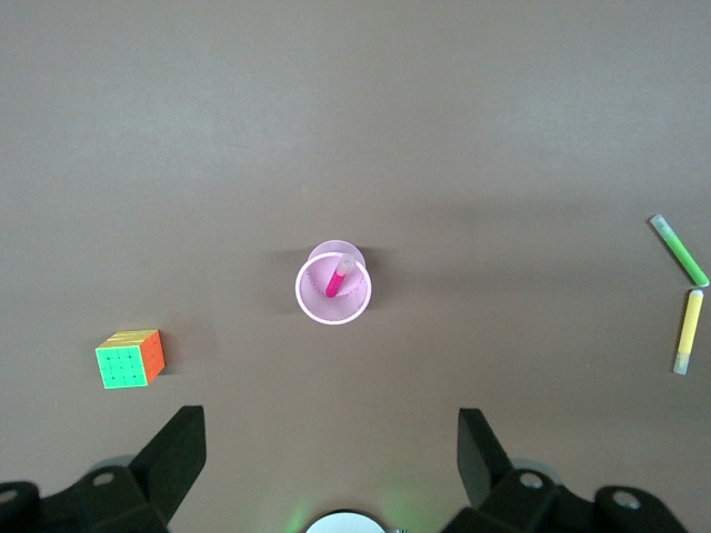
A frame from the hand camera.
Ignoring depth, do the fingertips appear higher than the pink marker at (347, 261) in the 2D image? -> No.
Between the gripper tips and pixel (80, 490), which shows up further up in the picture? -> The gripper tips.
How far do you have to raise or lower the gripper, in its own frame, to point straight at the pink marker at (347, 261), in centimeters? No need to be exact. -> 4 centimeters up.
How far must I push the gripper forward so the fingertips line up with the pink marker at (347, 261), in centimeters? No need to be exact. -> ~33 centimeters.
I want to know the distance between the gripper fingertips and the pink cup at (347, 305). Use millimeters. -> ~401 millimeters.
